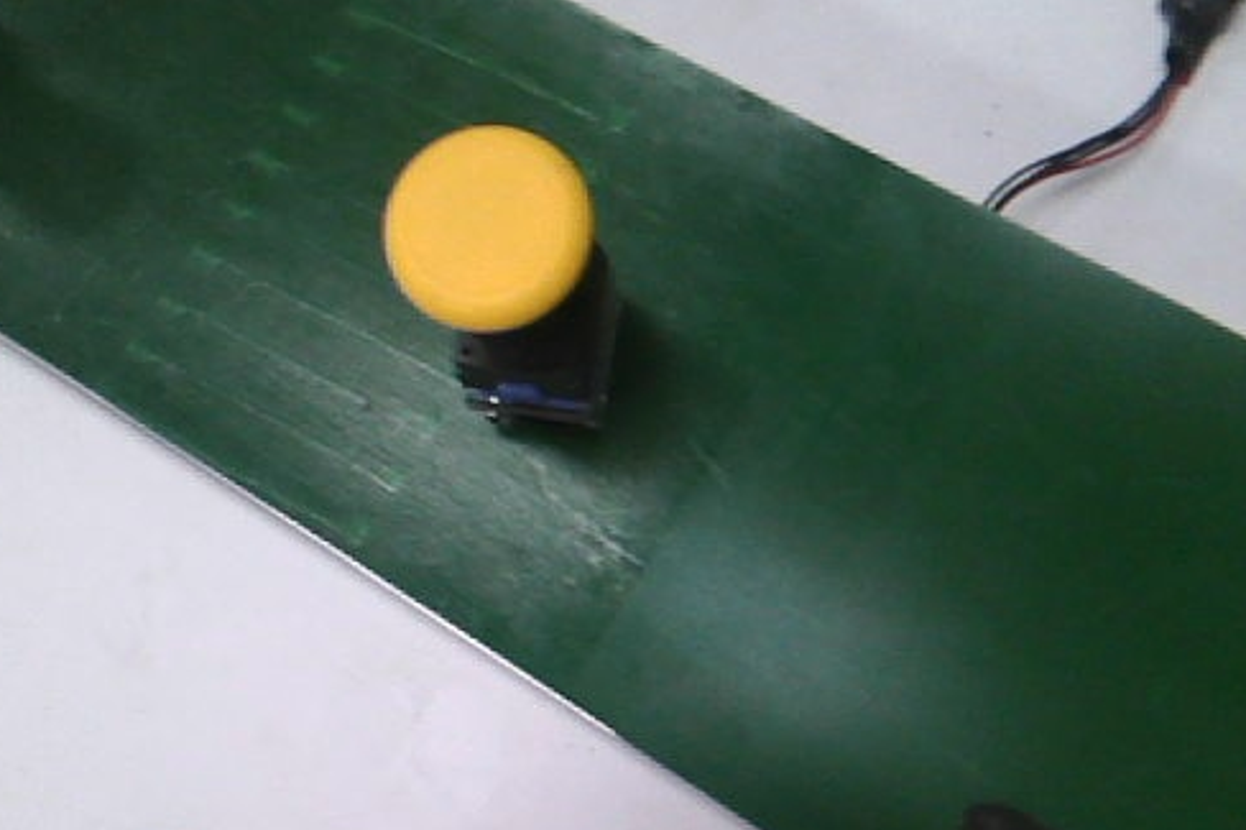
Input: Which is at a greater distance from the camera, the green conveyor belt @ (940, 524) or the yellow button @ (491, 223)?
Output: green conveyor belt
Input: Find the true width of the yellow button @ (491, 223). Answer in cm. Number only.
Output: 3.7
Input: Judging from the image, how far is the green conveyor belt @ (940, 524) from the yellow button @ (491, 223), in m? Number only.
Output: 0.123
